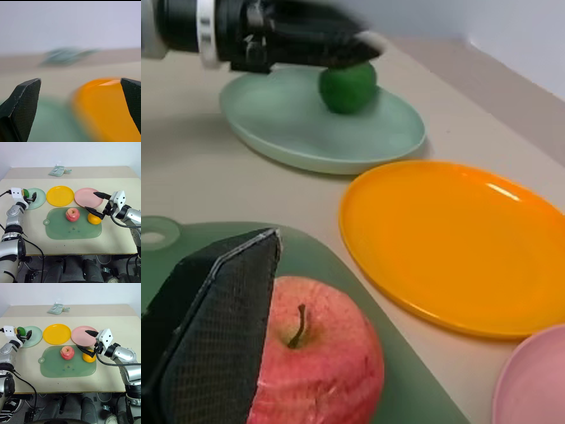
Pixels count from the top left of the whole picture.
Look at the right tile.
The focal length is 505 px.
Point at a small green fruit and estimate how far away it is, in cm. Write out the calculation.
Pixel: (347, 85)
Endpoints: (320, 94), (377, 86)
Apparent size = sqrt((377 - 320)**2 + (94 - 86)**2) = 58 px
Actual size ~ 5.8 cm
Depth = focal length * actual size / apparent size = 505 * 5.8 / 58 = 50.5 cm
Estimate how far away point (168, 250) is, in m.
0.308
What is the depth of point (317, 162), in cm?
41.2
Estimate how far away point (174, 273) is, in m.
0.074
